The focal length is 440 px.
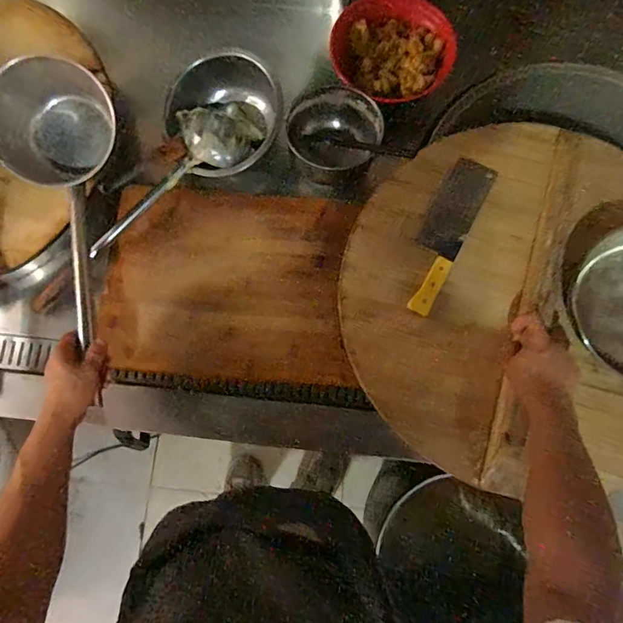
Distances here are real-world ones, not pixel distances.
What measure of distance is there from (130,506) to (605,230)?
4.864ft

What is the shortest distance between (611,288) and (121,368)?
0.786 metres

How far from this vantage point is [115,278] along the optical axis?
732 millimetres

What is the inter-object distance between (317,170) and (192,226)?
23.3 cm

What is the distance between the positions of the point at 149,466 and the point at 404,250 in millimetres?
1188

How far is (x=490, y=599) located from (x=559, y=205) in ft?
2.296

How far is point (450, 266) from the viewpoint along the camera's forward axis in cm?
66.5

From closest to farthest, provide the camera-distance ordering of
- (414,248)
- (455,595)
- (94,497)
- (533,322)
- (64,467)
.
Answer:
(64,467) → (533,322) → (414,248) → (455,595) → (94,497)

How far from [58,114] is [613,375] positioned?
94.7cm

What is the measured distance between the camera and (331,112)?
0.768 metres

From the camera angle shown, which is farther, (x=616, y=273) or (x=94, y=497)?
(x=94, y=497)

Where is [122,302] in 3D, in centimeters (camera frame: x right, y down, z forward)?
(-31.3, -1.5, 73.4)

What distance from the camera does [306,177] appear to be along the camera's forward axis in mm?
752

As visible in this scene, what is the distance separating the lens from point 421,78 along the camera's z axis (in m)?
0.776

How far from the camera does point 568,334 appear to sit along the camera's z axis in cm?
63.8

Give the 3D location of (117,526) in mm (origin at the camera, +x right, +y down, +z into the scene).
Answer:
(-621, 686, 1415)

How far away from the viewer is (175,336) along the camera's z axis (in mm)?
743

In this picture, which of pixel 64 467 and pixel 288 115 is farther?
pixel 288 115

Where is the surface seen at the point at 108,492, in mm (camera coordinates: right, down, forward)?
(-654, 582, 1430)

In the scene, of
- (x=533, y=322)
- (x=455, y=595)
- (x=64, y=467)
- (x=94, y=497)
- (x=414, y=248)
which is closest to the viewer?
(x=64, y=467)

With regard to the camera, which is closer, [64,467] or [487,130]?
[64,467]

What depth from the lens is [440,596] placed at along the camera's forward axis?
0.898 meters

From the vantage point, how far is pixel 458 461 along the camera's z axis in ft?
2.145
